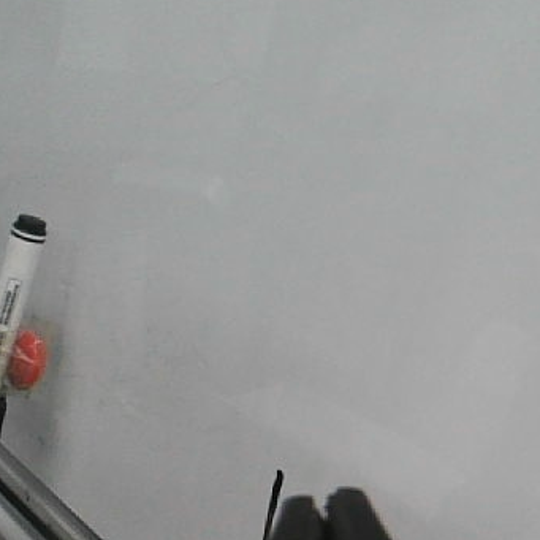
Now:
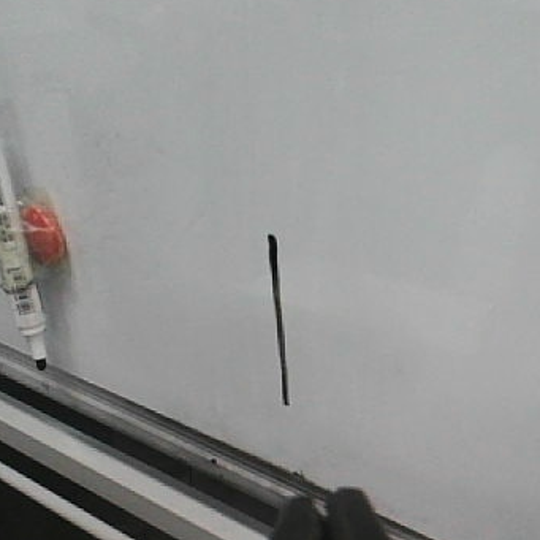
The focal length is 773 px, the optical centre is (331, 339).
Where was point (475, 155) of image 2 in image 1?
[476, 494]
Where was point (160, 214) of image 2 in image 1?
[185, 407]
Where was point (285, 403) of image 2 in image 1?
out of view
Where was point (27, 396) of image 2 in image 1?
[7, 494]
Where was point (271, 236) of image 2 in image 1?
[281, 471]
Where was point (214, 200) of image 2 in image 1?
[238, 419]
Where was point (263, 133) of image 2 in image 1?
[298, 390]
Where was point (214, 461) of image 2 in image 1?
out of view
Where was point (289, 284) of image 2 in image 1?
hidden
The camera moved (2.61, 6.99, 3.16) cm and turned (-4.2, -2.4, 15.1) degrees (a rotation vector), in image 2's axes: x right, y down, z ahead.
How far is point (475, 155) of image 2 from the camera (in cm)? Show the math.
In image 1: (476, 494)
Lens distortion: small
Without the rotation = (476, 494) rotated by (4.2, 2.4, -15.1) degrees = (536, 391)
Parallax in y = 391 - 155 = 236 px
Pixels from centre = 391 - 339 = 52 px
Depth = (focal length · move down - pixels from centre · move ahead) / parallax = (773 · 6.99 - 52 · 3.16) / 236 = (5403.27 - 164.32) / 236 = 5238.95 / 236 = 22.2 cm
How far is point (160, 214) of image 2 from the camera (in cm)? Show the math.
In image 1: (185, 407)
Lens distortion: small
Without the rotation = (185, 407) rotated by (4.2, 2.4, -15.1) degrees = (234, 382)
Parallax in y = 382 - 214 = 168 px
Pixels from centre = 382 - 339 = 43 px
Depth = (focal length · move down - pixels from centre · move ahead) / parallax = (773 · 6.99 - 43 · 3.16) / 168 = (5403.27 - 135.88) / 168 = 5267.39 / 168 = 31.4 cm
